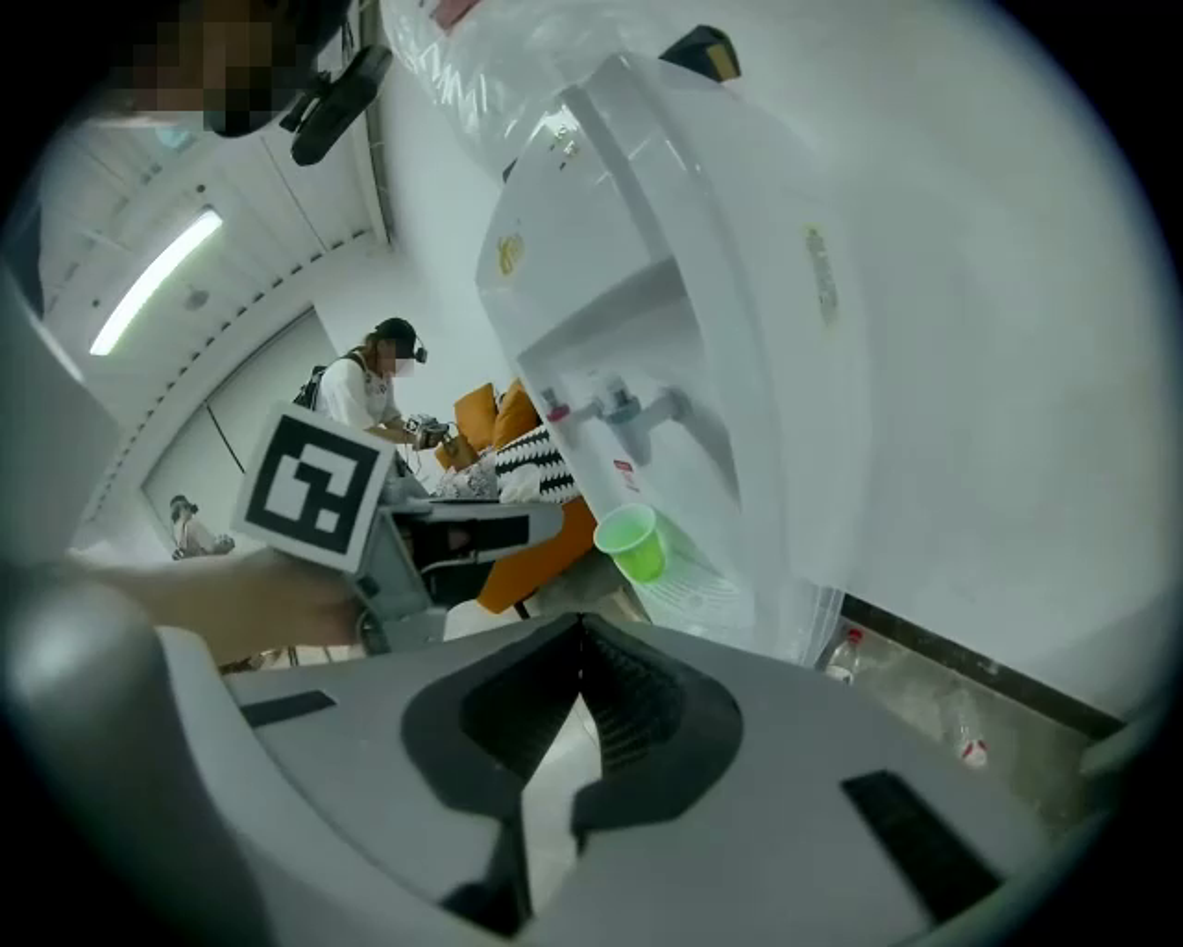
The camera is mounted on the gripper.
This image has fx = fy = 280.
Question: The cup — how wide is it in reality? Use inches.
Answer: It's about 2.6 in across.

Question: I'd like the distance from the camera to the cup. Use inches.
Answer: The camera is 11.5 in from the cup.

Question: Give an estimate of the overall length of the cup. Use inches.
Answer: Probably 3.8 in.

